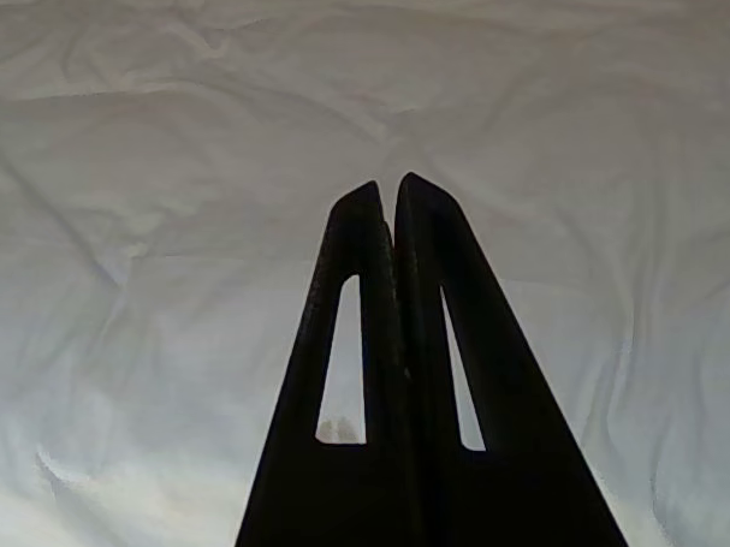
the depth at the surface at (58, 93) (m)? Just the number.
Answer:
0.594
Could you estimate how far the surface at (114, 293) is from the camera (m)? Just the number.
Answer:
0.453
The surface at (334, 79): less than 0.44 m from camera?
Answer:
No.
